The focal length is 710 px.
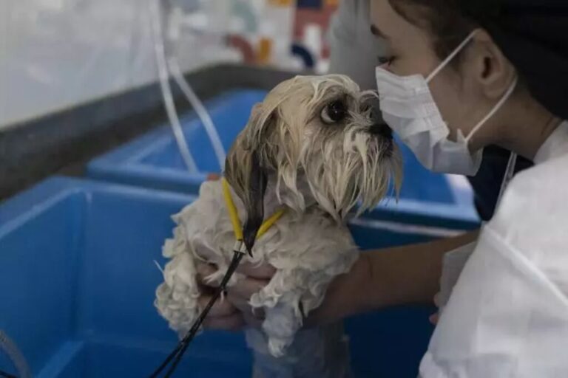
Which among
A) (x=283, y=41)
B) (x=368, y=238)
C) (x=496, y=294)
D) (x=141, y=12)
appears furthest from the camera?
(x=283, y=41)

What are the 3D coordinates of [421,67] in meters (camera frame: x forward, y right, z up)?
(0.78, 0.15, 0.13)

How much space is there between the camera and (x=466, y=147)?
31.5 inches

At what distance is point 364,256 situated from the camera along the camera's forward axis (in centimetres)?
104

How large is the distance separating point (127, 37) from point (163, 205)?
782mm

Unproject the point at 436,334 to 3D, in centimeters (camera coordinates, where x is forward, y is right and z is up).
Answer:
(69, 15, -14)

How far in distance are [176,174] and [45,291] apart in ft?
1.01

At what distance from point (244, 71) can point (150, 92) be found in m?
0.58

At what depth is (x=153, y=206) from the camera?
1.21 metres

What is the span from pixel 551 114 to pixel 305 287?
39 cm

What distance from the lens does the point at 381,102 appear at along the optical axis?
2.78ft

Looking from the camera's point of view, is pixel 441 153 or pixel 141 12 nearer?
pixel 441 153

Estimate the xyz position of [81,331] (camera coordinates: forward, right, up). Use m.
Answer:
(1.28, -0.36, -0.25)

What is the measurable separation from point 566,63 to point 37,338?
91 cm

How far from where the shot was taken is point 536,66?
0.66m

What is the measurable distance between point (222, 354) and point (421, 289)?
415 mm

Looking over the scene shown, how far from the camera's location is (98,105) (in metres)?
1.62

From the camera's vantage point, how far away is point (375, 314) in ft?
4.00

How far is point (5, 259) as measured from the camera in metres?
1.05

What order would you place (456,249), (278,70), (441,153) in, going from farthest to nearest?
(278,70) → (456,249) → (441,153)

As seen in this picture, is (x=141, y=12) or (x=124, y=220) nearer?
(x=124, y=220)

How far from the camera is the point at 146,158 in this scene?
1.47m
